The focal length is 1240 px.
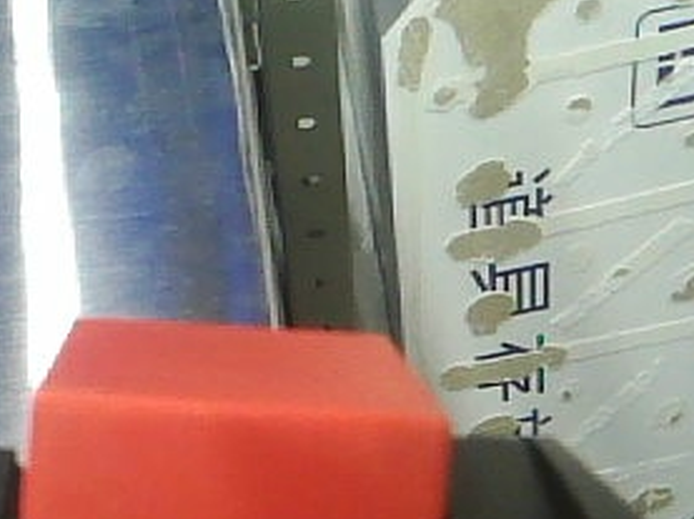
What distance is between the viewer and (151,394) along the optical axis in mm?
94

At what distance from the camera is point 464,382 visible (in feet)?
3.565

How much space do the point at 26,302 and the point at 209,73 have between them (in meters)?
0.130

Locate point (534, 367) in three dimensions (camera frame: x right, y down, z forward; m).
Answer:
(0.160, 0.092, 1.092)

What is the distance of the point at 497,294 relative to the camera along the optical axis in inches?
40.57

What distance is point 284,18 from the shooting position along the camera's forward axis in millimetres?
776

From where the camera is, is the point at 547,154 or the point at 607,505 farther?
the point at 547,154

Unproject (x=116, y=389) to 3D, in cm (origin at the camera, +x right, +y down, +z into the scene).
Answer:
(-1.7, 1.0, 9.3)

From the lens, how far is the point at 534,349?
1.079 meters

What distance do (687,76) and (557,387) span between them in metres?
0.310

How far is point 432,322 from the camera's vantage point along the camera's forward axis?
3.395 ft

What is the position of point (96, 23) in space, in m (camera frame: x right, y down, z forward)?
(-0.103, -0.097, 0.499)

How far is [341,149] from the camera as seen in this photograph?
0.855 metres

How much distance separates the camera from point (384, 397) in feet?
0.327

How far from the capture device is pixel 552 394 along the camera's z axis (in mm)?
1120

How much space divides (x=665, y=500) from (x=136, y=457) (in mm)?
1223

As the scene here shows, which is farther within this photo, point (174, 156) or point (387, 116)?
point (387, 116)

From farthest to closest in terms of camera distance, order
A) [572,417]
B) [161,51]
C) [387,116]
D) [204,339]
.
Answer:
[572,417], [387,116], [161,51], [204,339]

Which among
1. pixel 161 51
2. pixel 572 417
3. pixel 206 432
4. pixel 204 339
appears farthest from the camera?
pixel 572 417

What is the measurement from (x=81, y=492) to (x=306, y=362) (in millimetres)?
25

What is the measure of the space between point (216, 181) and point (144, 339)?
314 millimetres

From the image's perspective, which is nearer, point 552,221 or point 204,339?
point 204,339

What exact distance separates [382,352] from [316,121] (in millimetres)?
720
